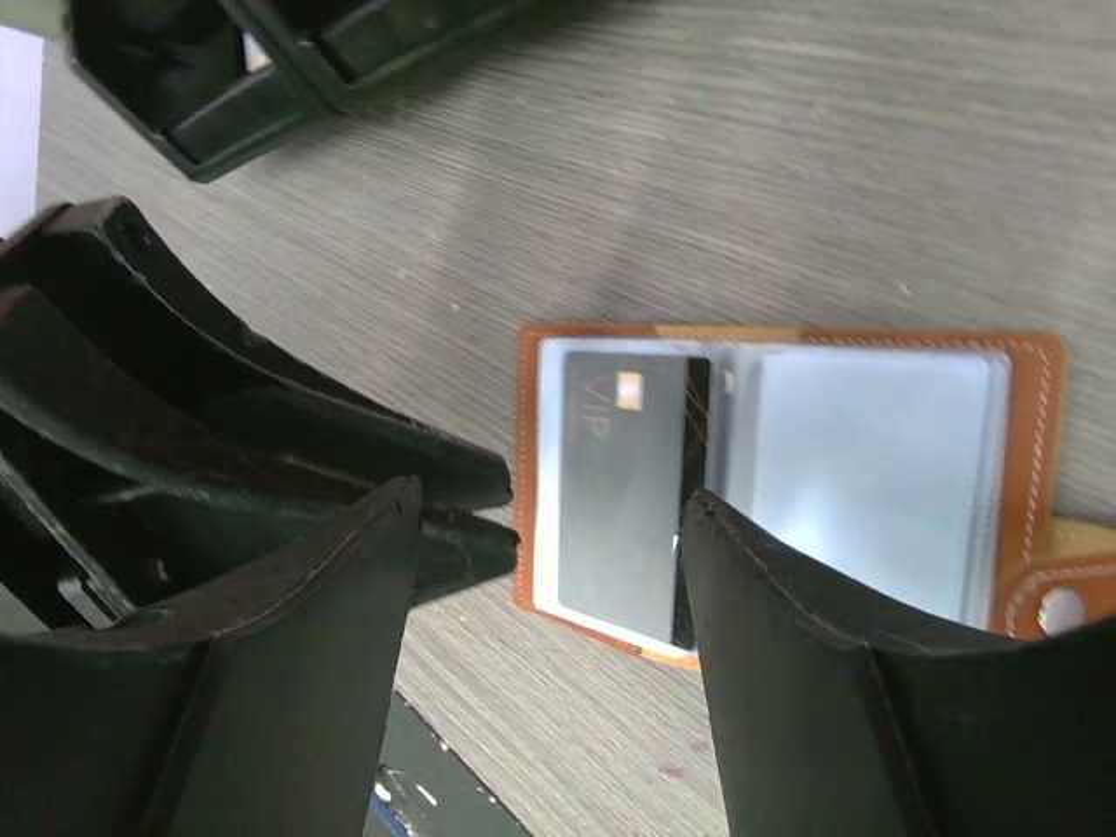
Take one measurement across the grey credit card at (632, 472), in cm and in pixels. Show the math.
Physical span ≈ 8.6 cm
Edges: (625, 627), (638, 354)
Span in pixels = sqrt((638 - 625)^2 + (627 - 354)^2) = 273 px
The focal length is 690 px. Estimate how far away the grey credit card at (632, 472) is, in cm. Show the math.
Distance = focal length * physical span / span in pixels = 690 * 8.6 / 273 = 21.7 cm
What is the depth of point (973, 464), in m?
0.154
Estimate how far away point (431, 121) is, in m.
0.264
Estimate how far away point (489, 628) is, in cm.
26.7
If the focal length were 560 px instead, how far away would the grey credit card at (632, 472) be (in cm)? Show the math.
Distance = focal length * physical span / span in pixels = 560 * 8.6 / 273 = 17.6 cm
